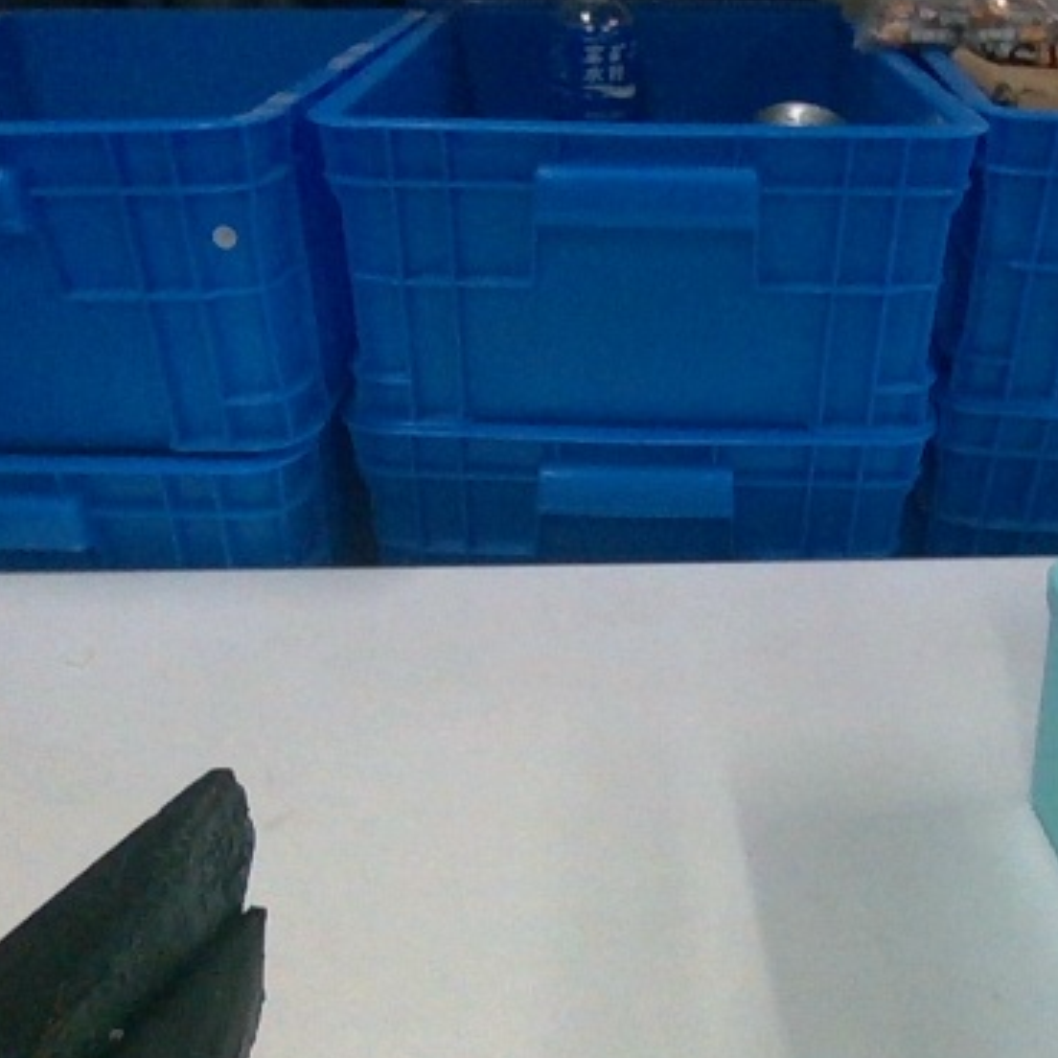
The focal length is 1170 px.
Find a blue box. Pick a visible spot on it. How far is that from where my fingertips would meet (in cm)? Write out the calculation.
Where the fingertips would meet: pixel (738, 790), depth ~ 10.0 cm
Blue box: pixel (700, 265), depth ~ 56.5 cm
Ahead = object depth - fingertip depth = 56.5 - 10.0 = 46.5 cm
Right of the fingertips ~ 2.2 cm
Down from the fingertips ~ -14.9 cm
Total distance = sqrt(ahead**2 + right**2 + down**2) = sqrt(46.5**2 + 2.2**2 + (-14.9)**2) = 48.9 cm
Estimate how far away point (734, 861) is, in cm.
42.4
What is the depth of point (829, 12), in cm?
88.5
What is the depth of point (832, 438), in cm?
61.1
